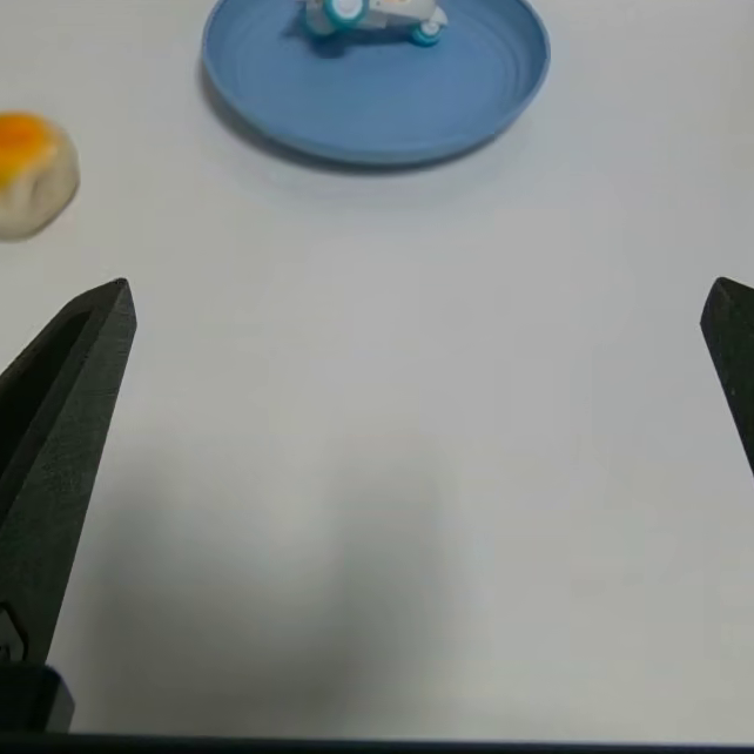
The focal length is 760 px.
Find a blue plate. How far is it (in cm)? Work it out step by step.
Position in the image: (357, 98)
Endpoints: (203, 58), (547, 64)
Size in the image = √((547 − 203)² + (64 − 58)²) = 344 px
Actual size ≈ 19.7 cm
Depth = focal length × actual size ÷ size in the image = 760 × 19.7 ÷ 344 = 43.5 cm
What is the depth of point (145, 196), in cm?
39.8
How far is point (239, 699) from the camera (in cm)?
25.7
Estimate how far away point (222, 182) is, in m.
0.41
